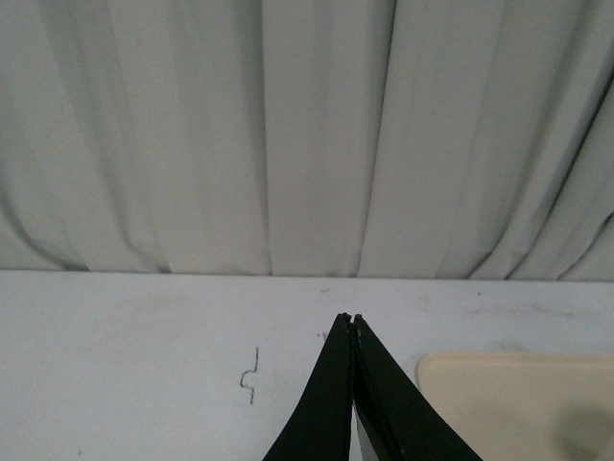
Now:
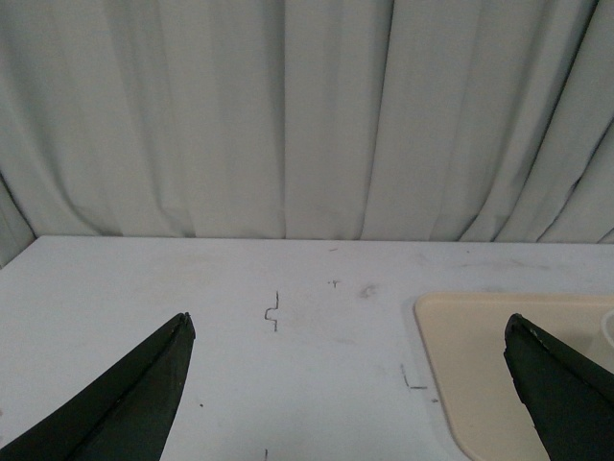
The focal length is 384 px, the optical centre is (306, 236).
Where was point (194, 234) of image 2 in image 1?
[169, 270]
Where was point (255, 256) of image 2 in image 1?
[235, 299]
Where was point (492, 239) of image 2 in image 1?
[507, 276]
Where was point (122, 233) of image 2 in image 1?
[88, 268]
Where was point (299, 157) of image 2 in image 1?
[283, 189]
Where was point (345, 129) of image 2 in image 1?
[337, 158]
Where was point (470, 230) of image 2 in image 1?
[482, 268]
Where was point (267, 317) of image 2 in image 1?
[243, 384]
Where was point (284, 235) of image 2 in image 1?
[270, 272]
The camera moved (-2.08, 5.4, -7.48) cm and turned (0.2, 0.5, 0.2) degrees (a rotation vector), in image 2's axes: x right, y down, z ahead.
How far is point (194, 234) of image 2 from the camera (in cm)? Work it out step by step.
In image 1: (169, 270)
Lens distortion: small
Corrected for the turn = (169, 270) rotated by (-0.2, -0.5, -0.2) degrees = (165, 272)
Disparity in y = 272 - 234 = 38 px
Pixels from centre = 272 - 236 = 36 px
Depth = (focal length × move down - pixels from centre × move ahead) / disparity = (384 × 5.4 - 36 × (-7.48)) / 38 = (2073.6 - (-269.28)) / 38 = 2342.88 / 38 = 61.7 cm
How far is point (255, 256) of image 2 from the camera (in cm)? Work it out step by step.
In image 1: (235, 299)
Lens distortion: small
Corrected for the turn = (235, 299) rotated by (-0.2, -0.5, -0.2) degrees = (232, 301)
Disparity in y = 301 - 256 = 45 px
Pixels from centre = 301 - 236 = 65 px
Depth = (focal length × move down - pixels from centre × move ahead) / disparity = (384 × 5.4 - 65 × (-7.48)) / 45 = (2073.6 - (-486.2)) / 45 = 2559.8 / 45 = 56.9 cm
